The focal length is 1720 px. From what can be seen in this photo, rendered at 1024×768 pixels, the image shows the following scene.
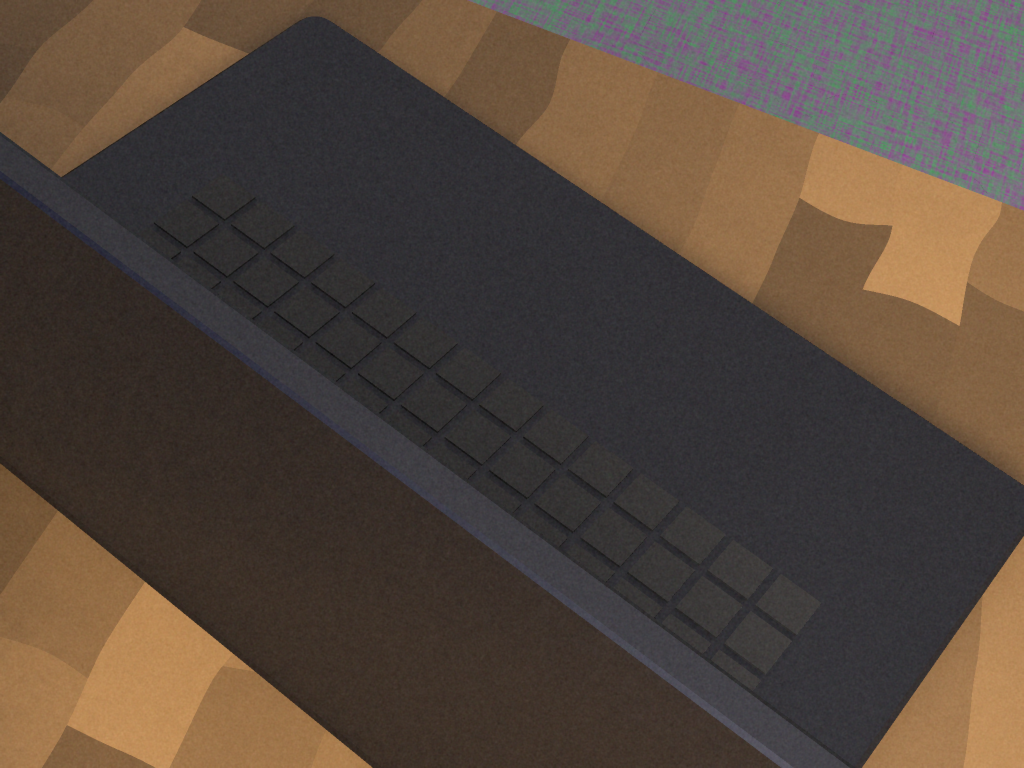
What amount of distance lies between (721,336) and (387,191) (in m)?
0.134

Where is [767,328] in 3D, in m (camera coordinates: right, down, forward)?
(0.093, -0.020, 0.627)

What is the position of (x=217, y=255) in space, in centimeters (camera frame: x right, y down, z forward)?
(-10.3, -4.5, 60.2)

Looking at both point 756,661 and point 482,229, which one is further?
point 482,229

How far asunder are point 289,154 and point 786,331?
0.641 ft

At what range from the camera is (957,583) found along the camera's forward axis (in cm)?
57.1

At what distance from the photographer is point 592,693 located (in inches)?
12.87

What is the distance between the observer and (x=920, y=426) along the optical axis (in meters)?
0.611

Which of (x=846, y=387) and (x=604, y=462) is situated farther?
(x=846, y=387)

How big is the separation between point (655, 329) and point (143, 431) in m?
0.255

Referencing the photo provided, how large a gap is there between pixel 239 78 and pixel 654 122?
16.9 centimetres

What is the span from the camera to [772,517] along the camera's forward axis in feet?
1.886

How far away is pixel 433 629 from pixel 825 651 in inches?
8.55

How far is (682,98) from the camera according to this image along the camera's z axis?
715 millimetres

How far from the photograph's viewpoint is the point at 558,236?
2.091 ft

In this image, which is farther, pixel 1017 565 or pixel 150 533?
pixel 1017 565

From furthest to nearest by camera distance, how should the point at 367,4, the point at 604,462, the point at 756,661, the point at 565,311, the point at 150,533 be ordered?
the point at 367,4 > the point at 565,311 > the point at 604,462 > the point at 756,661 > the point at 150,533

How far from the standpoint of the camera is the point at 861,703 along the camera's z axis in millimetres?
536

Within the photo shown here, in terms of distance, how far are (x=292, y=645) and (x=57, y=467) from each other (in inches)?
3.66

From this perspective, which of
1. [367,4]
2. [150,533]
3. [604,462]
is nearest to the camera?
[150,533]

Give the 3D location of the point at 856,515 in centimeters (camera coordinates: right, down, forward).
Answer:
(11.7, 4.5, 58.1)

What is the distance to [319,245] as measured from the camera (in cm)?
61.3

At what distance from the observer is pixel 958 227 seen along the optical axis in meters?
0.696
